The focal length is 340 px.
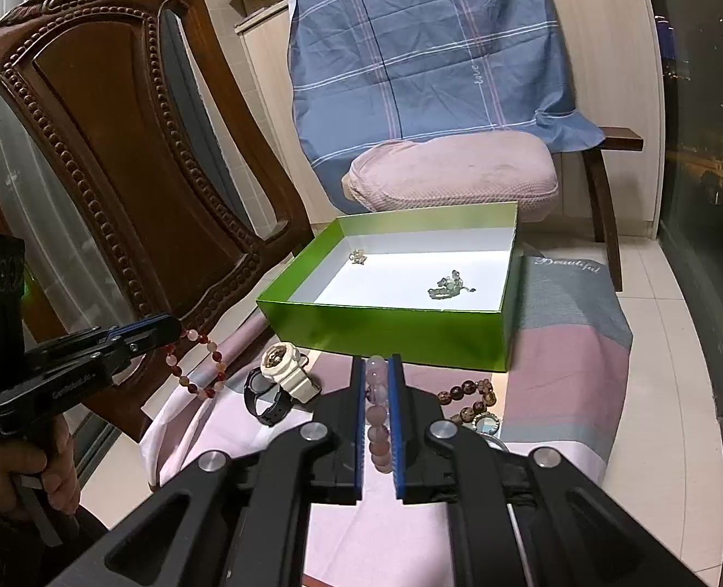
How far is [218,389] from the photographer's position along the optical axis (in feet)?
1.19

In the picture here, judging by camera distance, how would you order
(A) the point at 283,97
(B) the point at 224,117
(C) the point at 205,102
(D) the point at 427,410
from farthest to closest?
(A) the point at 283,97 > (C) the point at 205,102 > (B) the point at 224,117 > (D) the point at 427,410

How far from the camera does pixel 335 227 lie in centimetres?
50.0

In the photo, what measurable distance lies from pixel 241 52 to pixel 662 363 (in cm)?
184.5

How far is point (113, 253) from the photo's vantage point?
28.4 cm

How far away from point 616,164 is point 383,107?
0.82 meters

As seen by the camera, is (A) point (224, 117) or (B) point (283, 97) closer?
(A) point (224, 117)

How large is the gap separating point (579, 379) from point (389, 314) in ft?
0.58

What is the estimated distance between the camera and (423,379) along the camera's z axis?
30.3 cm

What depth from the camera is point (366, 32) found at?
0.86m

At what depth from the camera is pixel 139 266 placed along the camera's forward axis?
0.31m

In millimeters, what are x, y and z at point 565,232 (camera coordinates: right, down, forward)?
(768, -226, 1083)

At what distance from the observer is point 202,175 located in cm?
37.3

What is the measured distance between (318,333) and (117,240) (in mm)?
248

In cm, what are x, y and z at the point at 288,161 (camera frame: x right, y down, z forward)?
(-34.1, -60.2, 142.9)

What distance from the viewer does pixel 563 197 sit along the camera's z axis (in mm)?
1008

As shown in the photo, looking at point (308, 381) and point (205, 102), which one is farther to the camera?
point (205, 102)
